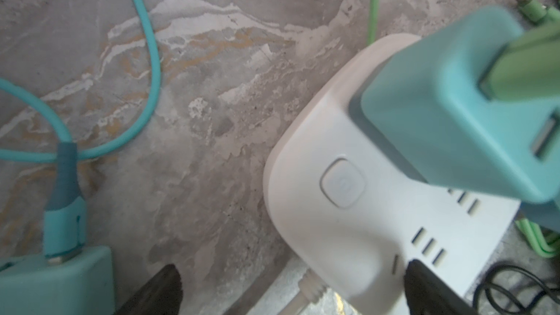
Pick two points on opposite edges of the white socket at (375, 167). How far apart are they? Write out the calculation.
True size ≈ 10.0 cm
Edges: (315, 95), (472, 283)
Size in pixels = √((472 − 315)² + (283 − 95)²) = 245 px
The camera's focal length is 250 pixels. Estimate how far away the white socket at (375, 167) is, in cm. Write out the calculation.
Depth = focal length × true size / size in pixels = 250 × 10.0 / 245 = 10.2 cm
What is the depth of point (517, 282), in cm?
14.8
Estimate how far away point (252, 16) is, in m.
0.12
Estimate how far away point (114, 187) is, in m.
0.10
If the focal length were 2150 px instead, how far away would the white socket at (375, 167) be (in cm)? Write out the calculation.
Depth = focal length × true size / size in pixels = 2150 × 10.0 / 245 = 87.8 cm
